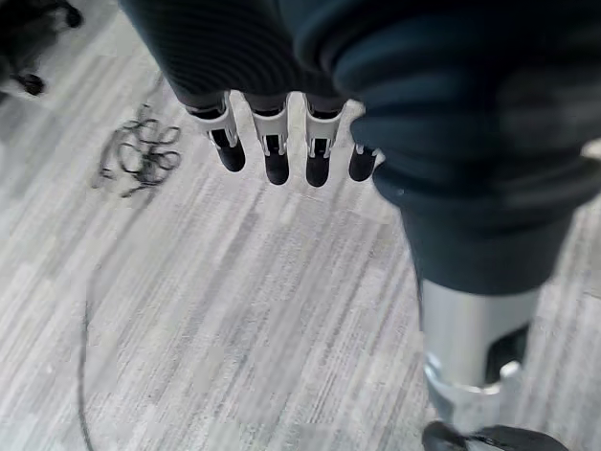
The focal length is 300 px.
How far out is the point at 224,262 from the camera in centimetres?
56.9

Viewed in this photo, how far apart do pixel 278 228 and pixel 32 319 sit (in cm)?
55.0

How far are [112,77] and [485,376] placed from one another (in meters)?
1.06

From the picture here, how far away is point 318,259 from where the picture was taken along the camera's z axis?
1.730ft

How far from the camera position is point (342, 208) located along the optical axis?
556 millimetres

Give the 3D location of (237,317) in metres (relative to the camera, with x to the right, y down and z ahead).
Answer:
(-0.110, 0.162, 0.522)

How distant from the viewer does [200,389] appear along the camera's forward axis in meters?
0.49

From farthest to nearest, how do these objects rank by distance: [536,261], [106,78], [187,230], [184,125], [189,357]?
1. [106,78]
2. [184,125]
3. [187,230]
4. [189,357]
5. [536,261]

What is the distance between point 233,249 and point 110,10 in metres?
0.94

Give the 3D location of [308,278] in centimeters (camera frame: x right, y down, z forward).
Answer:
(1.5, 9.3, 51.9)

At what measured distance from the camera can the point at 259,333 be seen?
0.50 m

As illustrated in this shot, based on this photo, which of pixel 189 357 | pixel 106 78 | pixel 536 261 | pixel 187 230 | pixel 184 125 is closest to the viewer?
pixel 536 261

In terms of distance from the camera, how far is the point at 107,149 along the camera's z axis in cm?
75.9

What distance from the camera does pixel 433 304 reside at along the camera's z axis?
2.95 inches

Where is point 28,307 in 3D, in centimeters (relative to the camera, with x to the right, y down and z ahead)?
(-57.2, 17.4, 63.7)

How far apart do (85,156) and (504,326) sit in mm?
930

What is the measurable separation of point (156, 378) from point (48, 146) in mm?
697

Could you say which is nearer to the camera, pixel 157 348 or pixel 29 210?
pixel 157 348

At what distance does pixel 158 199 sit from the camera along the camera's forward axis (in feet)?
2.19

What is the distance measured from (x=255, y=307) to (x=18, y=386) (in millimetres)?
495

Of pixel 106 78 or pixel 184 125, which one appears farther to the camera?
pixel 106 78

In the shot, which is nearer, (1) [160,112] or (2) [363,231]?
(2) [363,231]

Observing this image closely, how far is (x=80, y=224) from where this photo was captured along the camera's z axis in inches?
27.19
